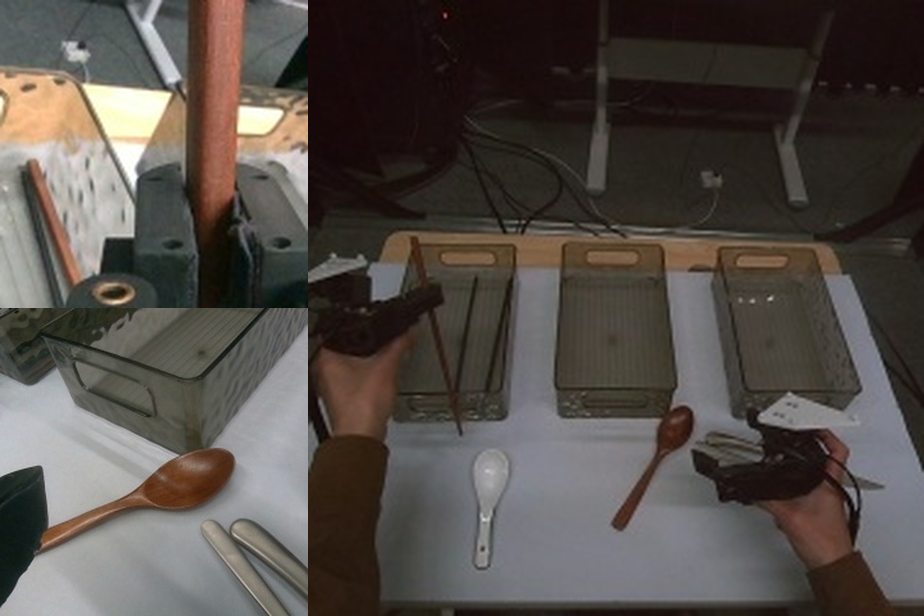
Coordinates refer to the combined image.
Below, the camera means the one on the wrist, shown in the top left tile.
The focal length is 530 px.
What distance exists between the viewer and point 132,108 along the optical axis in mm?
470

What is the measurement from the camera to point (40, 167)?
33.7 cm

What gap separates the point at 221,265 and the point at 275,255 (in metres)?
0.018

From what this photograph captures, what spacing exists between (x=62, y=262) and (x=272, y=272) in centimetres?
23.4

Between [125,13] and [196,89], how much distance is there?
194.4cm

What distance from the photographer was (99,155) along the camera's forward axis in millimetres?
281

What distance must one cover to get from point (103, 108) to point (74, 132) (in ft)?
0.497

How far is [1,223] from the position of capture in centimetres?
30.2

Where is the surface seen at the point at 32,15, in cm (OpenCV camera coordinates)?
(-38.2, -43.3, 170.5)

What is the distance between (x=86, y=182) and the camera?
11.47 inches

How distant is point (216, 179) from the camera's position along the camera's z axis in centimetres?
8.9

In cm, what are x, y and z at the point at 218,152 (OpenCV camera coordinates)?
(1.1, 0.0, 8.8)

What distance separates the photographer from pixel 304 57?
161.7cm

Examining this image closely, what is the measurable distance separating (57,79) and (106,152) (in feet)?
0.178

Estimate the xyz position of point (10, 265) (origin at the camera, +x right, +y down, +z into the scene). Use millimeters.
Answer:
(-78, 61, 284)

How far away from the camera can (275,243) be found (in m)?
0.079

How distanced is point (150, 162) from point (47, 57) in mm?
1270

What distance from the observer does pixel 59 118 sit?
1.037ft
